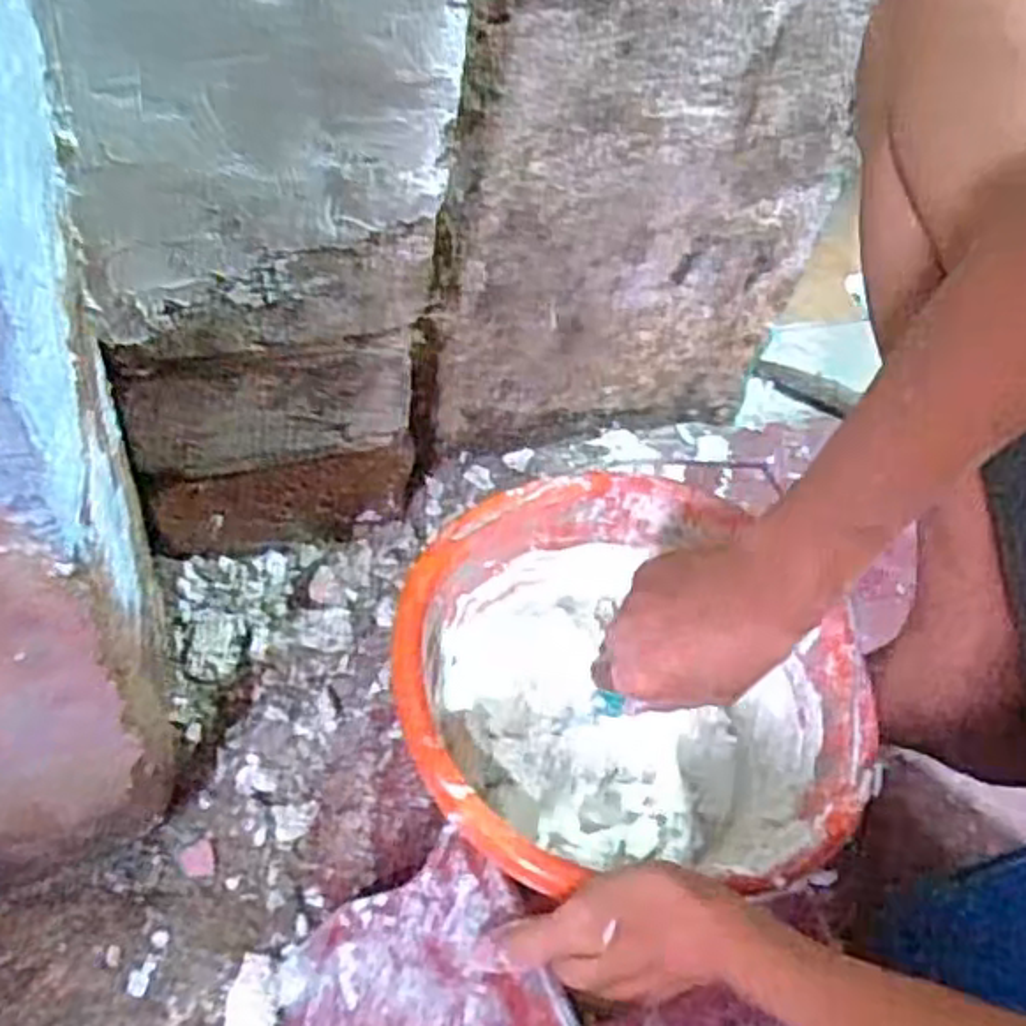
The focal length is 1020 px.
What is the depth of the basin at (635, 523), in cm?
55.9
